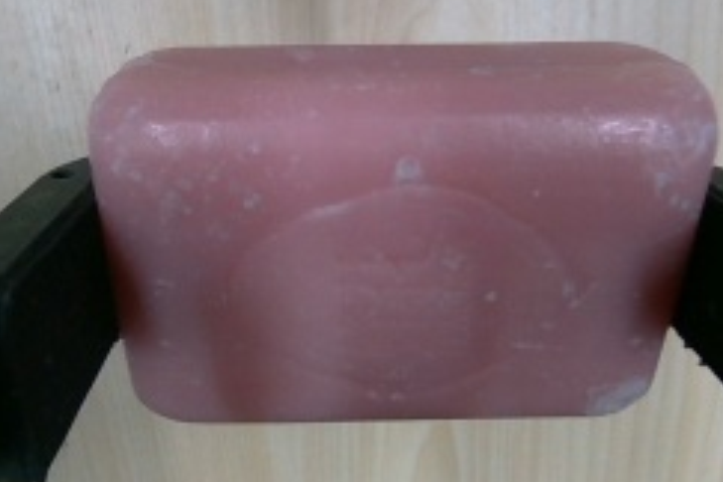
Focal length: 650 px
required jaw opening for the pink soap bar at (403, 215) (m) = 0.050
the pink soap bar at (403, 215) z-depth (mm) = 77
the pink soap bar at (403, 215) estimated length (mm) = 73
